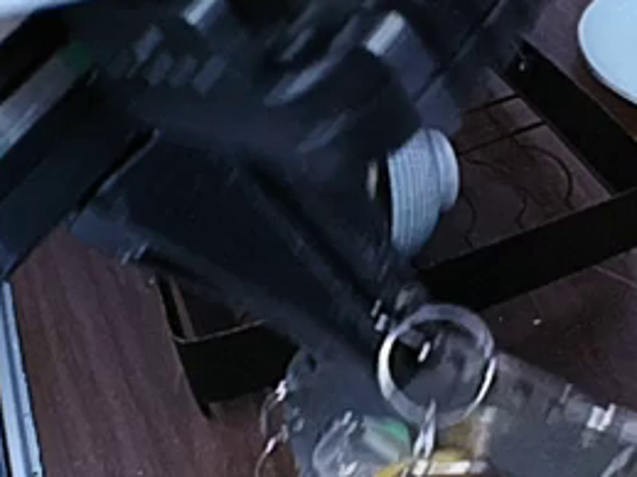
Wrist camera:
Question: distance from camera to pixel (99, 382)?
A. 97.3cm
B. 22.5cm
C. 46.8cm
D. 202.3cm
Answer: C.

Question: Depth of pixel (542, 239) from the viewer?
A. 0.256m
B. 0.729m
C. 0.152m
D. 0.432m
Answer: D.

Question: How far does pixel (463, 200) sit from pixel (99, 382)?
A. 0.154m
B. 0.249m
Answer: B.

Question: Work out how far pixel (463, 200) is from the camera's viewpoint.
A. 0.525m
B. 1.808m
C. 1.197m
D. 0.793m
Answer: A.

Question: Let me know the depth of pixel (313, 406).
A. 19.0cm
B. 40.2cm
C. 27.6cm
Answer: A.

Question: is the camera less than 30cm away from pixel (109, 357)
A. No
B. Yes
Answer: A.

